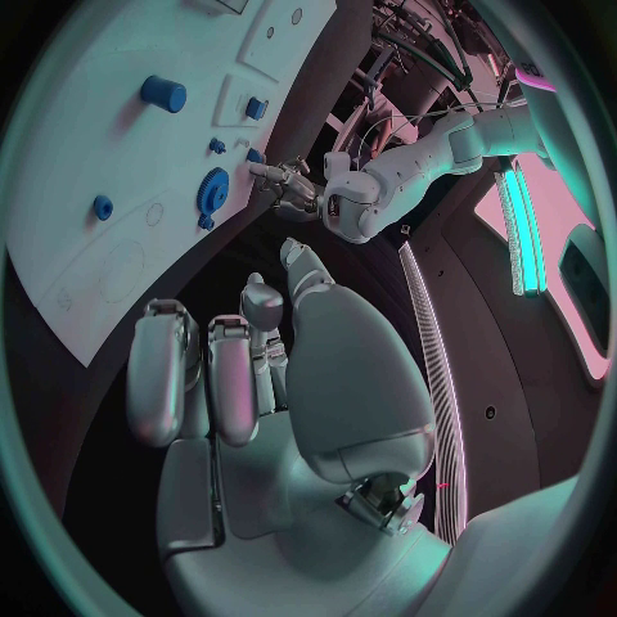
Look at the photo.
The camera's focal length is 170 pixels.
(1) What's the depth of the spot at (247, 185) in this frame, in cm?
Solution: Around 32.5 centimeters
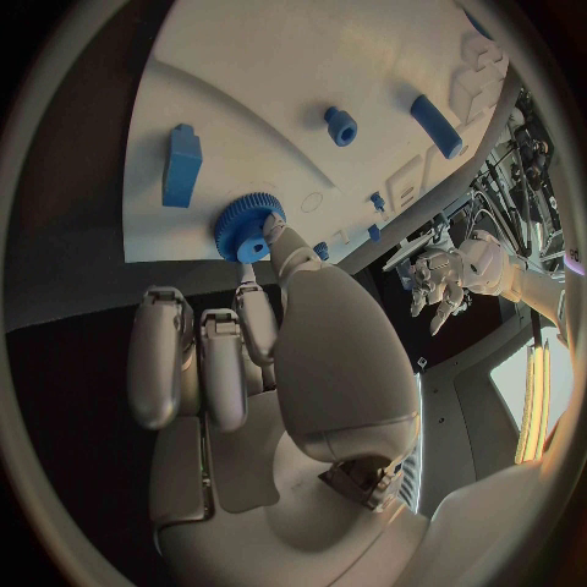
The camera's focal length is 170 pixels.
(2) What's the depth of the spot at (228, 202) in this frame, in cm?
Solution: Around 10.0 centimeters
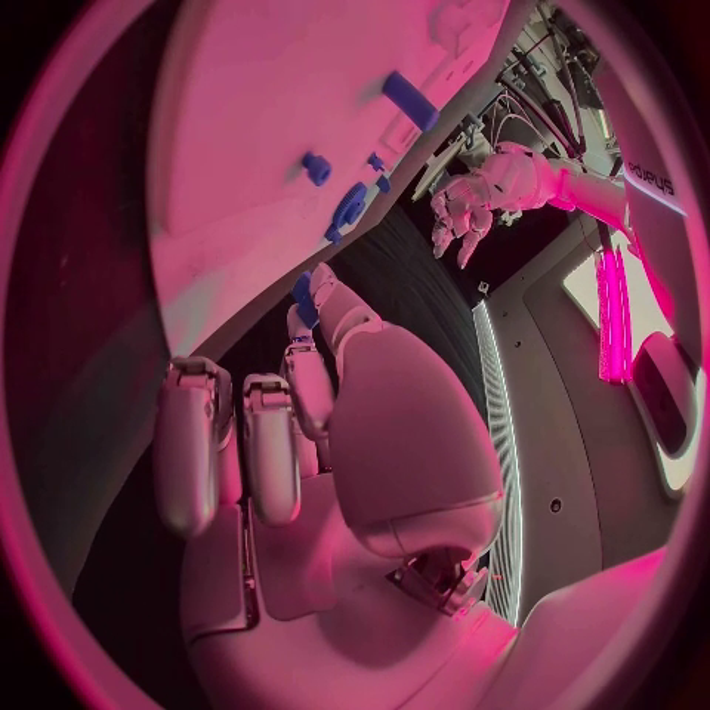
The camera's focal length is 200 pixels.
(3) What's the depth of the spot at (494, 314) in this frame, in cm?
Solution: Around 225.9 centimeters
